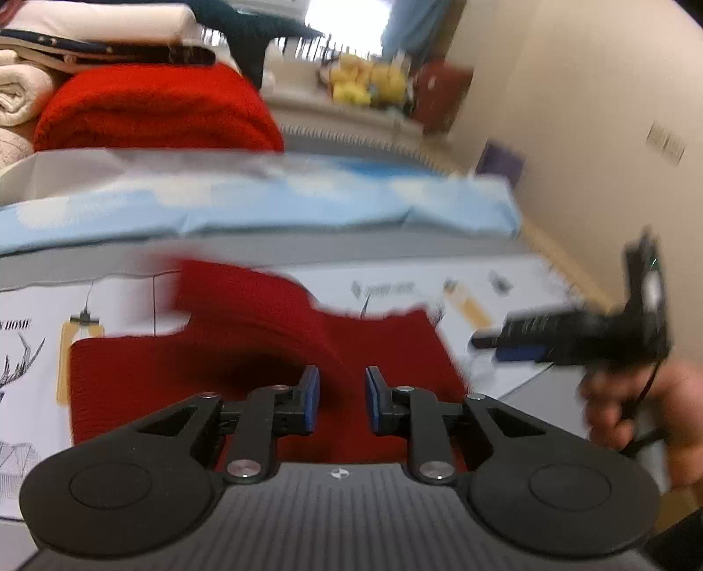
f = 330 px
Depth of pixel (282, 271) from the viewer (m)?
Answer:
0.49
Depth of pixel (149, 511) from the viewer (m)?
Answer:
0.04
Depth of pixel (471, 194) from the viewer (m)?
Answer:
0.93
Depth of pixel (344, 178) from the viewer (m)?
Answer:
0.79
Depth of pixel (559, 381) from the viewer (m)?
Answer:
0.47
